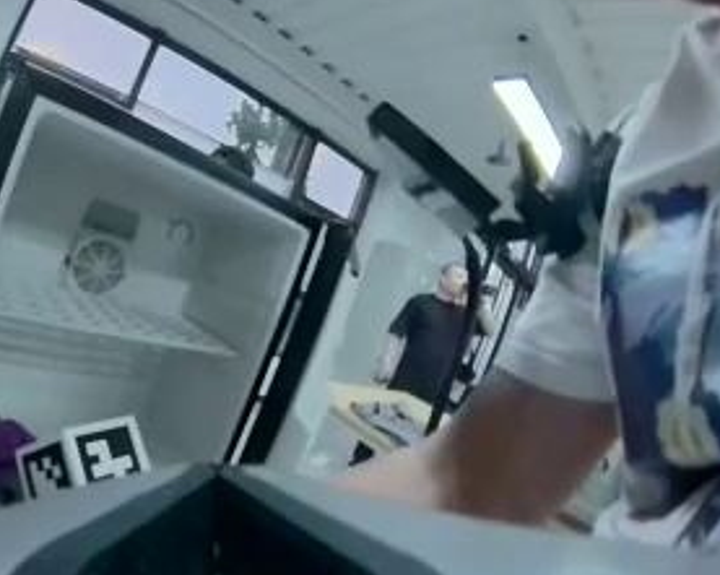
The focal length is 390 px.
Input: Is the point at (282, 147) farther from the camera than the point at (89, 32)?
Output: yes
Input: Is the point at (466, 147) farther from the camera than the point at (159, 427)?
Output: yes
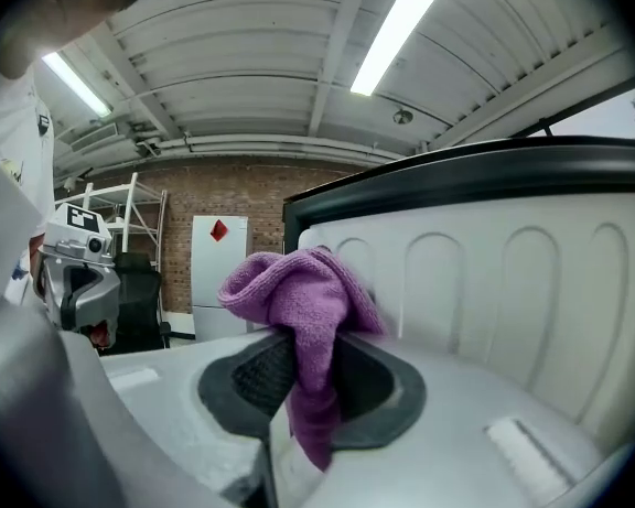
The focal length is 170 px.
Input: Is the point at (316, 277) farther from the camera than the point at (212, 163)?
Output: no
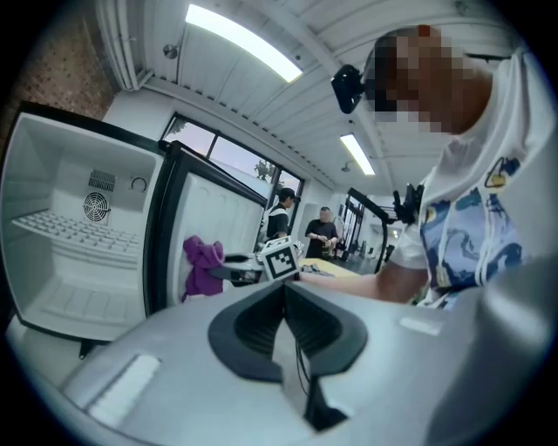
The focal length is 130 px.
Input: Is the point at (254, 123) farther from the camera than the point at (312, 176)?
Output: no
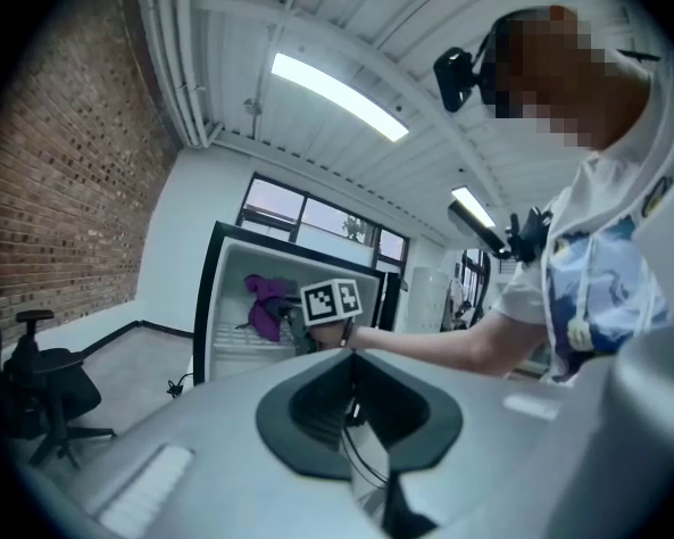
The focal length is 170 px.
Input: Is the point at (456, 131) farther from the camera than the point at (404, 184)?
Output: no
